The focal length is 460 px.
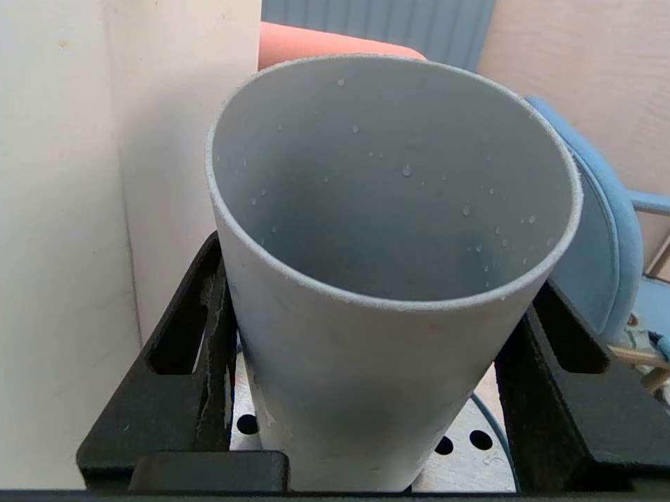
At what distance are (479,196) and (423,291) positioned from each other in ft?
0.145

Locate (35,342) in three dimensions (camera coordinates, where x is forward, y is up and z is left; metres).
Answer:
(0.111, -0.023, 0.076)

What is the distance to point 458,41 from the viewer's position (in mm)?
1120

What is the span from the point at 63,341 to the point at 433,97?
0.397 ft

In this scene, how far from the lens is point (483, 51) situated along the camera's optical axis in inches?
43.86

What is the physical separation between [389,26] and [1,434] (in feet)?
3.951

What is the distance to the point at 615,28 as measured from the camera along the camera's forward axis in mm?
1029

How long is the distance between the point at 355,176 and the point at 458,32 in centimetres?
111.8

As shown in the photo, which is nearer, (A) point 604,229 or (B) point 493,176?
(B) point 493,176

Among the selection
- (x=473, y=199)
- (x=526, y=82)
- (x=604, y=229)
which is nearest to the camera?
(x=473, y=199)

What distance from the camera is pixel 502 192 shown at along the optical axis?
0.125 meters

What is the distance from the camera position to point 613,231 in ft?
1.966

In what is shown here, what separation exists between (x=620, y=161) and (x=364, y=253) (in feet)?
4.058

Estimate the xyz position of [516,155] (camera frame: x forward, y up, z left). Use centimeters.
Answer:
(11.9, 2.5, -4.7)

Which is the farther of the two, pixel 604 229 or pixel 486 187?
pixel 604 229

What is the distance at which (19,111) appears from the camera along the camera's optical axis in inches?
3.46

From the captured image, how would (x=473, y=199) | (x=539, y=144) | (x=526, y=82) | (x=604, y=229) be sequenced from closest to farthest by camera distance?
1. (x=539, y=144)
2. (x=473, y=199)
3. (x=604, y=229)
4. (x=526, y=82)

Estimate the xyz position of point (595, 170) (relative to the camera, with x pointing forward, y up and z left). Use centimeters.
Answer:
(62.2, 10.8, -34.9)

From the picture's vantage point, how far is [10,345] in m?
0.107

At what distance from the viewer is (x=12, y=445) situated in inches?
4.78

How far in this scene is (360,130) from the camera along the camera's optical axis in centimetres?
14.0

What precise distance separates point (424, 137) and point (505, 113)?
1.03 inches

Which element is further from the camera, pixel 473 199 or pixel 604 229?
pixel 604 229
